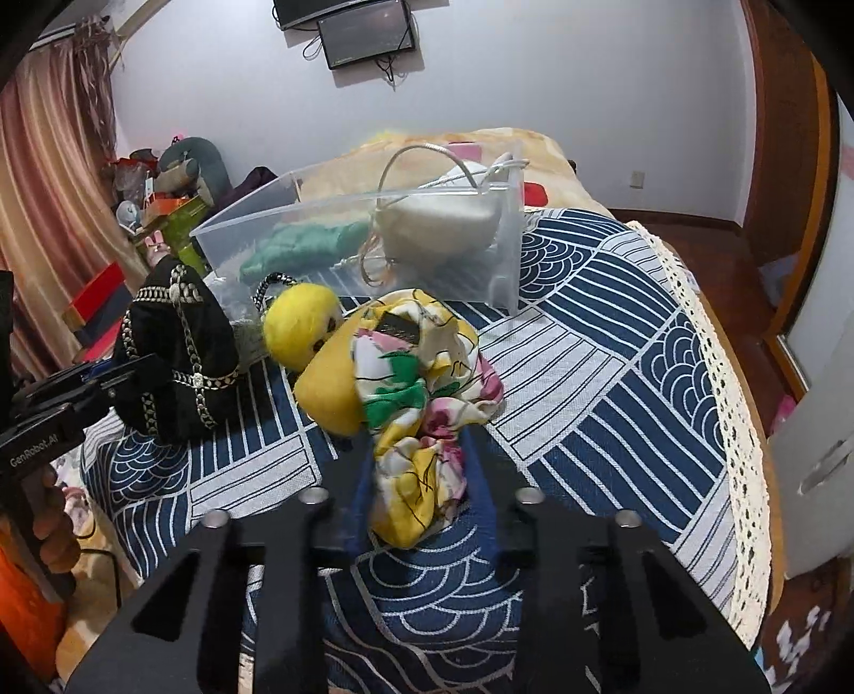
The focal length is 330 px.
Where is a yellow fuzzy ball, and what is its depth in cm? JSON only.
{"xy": [303, 316], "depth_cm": 14.8}
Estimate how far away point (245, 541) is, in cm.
6.0
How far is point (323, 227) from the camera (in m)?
0.185
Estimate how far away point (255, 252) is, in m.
0.214
